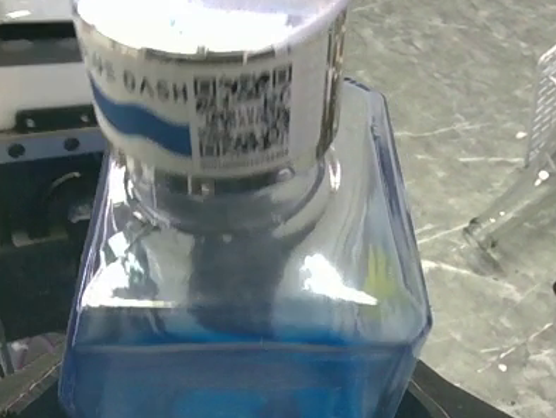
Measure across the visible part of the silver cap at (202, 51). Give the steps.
Actual size ≈ 3.3 cm
Opposite edges: (82, 51), (342, 51)
Size in the image = 342 − 82 = 260 px
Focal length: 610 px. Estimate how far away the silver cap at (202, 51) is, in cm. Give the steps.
Distance = focal length × actual size ÷ size in the image = 610 × 3.3 ÷ 260 = 7.7 cm
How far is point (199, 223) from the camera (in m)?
0.093
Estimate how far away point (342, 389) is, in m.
0.095
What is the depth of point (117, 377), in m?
0.095
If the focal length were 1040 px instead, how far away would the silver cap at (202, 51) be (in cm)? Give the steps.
Distance = focal length × actual size ÷ size in the image = 1040 × 3.3 ÷ 260 = 13.2 cm
